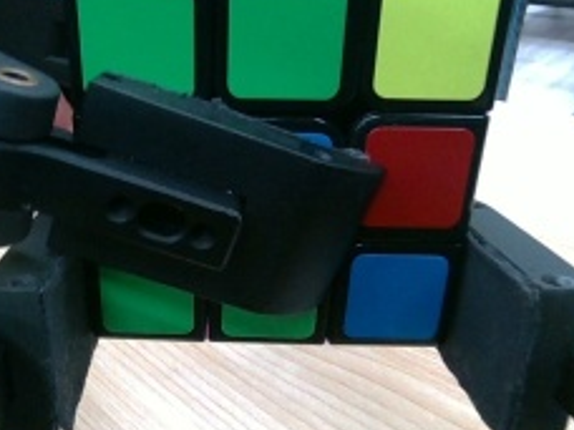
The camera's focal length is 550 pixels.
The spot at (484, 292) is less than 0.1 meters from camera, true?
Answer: Yes
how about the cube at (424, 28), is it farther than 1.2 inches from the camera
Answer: Yes
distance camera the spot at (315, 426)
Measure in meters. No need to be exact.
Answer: About 0.22 meters.
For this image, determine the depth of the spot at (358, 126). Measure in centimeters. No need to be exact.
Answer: Maybe 7 centimeters.
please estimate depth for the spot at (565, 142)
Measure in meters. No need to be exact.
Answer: Close to 0.45 meters.
